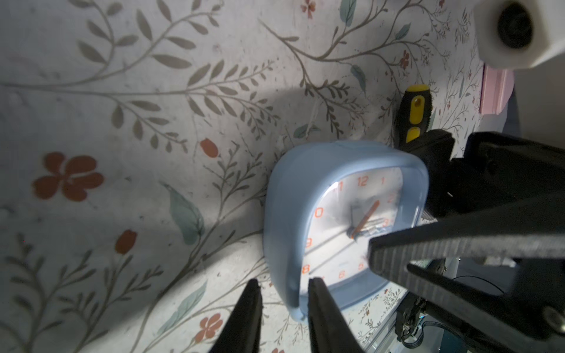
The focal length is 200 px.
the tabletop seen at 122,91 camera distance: 7 centimeters
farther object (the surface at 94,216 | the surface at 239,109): the surface at 239,109
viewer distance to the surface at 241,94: 10 centimeters
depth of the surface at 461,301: 8 centimeters
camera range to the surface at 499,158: 11 centimeters
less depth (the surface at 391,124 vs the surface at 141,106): the surface at 141,106
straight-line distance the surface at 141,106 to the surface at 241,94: 4 centimeters
